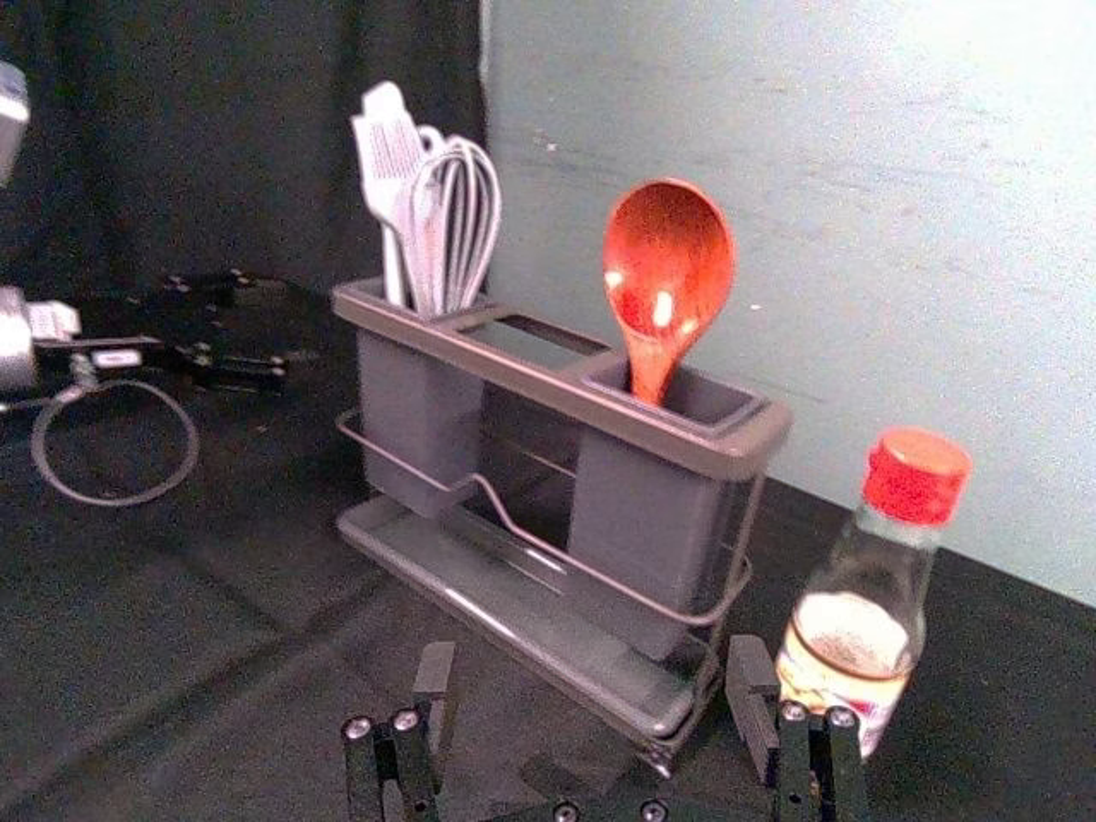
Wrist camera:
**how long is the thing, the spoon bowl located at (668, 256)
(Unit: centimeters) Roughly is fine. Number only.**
8

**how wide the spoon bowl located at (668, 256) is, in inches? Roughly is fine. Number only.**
2

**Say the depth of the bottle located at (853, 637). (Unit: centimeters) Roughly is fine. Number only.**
25

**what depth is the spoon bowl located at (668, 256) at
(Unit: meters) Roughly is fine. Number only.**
0.30

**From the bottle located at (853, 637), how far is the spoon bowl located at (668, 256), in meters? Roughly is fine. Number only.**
0.17

